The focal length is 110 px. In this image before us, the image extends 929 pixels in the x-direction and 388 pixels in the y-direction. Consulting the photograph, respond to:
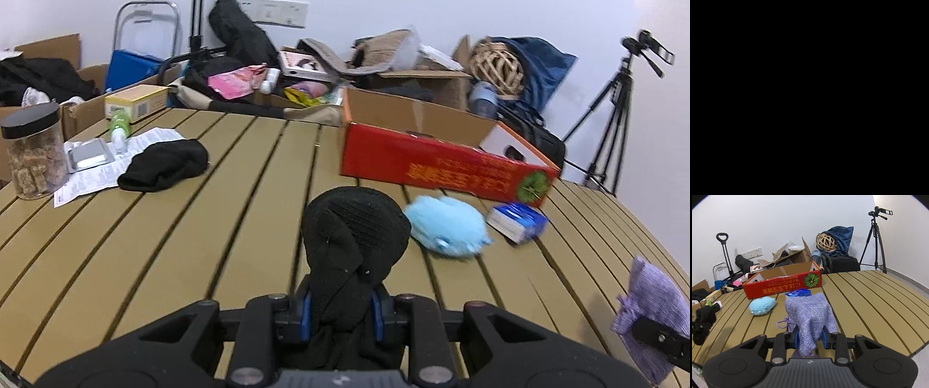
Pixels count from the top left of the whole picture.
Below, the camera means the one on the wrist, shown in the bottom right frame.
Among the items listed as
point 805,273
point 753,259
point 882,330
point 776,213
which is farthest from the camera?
point 753,259

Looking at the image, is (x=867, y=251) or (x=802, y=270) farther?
(x=867, y=251)

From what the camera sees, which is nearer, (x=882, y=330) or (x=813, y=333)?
(x=813, y=333)

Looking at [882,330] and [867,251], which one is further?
[867,251]

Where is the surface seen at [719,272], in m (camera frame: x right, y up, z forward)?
(-1.190, 0.383, 1.014)

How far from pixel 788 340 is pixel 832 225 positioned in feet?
4.009

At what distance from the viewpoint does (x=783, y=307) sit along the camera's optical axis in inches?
13.32

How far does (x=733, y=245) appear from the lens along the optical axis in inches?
35.74

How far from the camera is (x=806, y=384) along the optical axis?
39mm

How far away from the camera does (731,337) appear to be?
23.3 centimetres

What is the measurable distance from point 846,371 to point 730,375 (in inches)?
2.35

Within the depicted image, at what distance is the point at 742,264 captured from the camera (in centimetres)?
92.0

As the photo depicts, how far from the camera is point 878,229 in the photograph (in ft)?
2.292

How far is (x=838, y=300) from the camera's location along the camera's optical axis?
13.35 inches

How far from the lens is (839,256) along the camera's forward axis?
826mm

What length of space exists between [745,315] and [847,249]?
0.961 m

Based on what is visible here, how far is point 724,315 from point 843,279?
1.806 feet

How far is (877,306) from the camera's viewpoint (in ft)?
0.913

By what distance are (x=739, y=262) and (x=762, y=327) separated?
3.357 feet

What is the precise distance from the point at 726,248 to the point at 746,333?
3.286 feet

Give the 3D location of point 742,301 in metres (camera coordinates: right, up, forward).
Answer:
(-0.309, 0.002, 0.429)

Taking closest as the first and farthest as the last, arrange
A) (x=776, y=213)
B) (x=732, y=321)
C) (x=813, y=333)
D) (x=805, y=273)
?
(x=813, y=333), (x=732, y=321), (x=805, y=273), (x=776, y=213)

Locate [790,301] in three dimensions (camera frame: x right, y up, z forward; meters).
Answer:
(-0.029, 0.002, 0.151)
